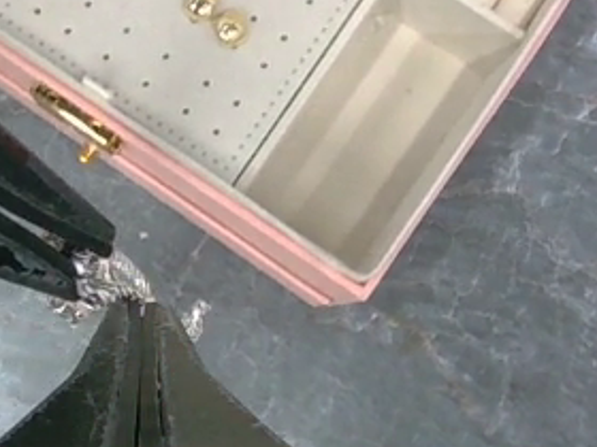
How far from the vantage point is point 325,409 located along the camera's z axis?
34.6 cm

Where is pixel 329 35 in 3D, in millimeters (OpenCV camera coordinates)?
(10, -64, 286)

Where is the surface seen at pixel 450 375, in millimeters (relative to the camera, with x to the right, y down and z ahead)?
(60, 62, 354)

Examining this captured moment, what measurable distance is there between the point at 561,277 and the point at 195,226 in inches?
5.99

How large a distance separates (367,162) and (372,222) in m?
0.024

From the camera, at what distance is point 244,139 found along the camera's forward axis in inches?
10.87

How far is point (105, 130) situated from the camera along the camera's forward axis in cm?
27.4

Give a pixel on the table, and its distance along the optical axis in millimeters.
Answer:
(542, 181), 369 millimeters

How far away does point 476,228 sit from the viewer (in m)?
0.363

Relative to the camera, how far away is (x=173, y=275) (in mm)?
345

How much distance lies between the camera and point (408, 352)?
353 mm

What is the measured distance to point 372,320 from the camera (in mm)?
353

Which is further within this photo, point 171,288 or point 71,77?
point 171,288

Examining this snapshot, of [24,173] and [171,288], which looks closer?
[24,173]

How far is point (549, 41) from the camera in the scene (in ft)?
1.240

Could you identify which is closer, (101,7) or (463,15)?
(101,7)

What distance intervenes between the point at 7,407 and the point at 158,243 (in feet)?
0.302
